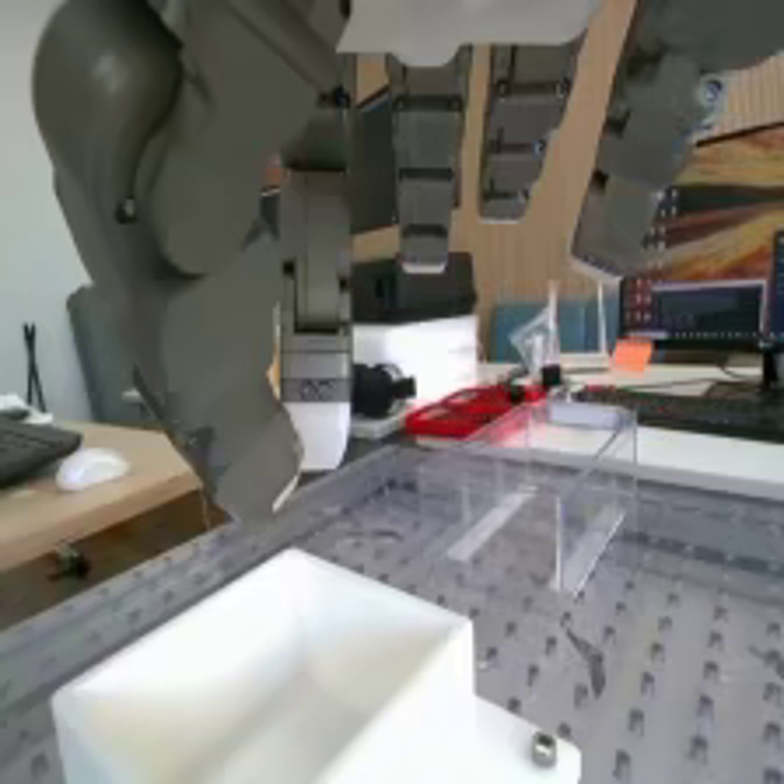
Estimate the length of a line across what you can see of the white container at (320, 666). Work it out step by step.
Actual span ≈ 13.5 cm
Edges: (96, 666), (470, 666)
Span in pixels = 470 − 96 = 374 px
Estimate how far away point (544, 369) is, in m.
1.137
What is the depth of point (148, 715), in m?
0.177
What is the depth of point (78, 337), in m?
2.937
